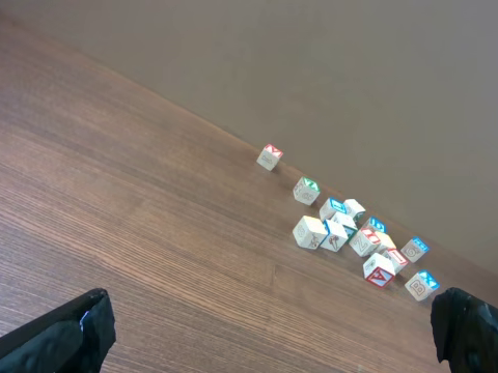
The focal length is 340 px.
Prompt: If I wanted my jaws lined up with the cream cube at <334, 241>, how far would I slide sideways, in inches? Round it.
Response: right: 3 in

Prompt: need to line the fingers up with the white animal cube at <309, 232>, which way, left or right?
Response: right

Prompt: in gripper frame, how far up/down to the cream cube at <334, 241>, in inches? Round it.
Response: down: 8 in

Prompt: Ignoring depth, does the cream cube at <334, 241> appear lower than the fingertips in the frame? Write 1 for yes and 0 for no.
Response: 0

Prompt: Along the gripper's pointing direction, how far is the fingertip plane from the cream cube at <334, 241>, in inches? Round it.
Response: around 12 in

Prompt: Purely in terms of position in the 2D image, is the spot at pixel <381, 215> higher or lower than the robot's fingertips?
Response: higher

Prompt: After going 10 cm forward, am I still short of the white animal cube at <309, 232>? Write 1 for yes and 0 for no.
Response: 1

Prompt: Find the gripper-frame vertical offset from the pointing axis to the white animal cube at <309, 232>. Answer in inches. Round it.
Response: down: 7 in

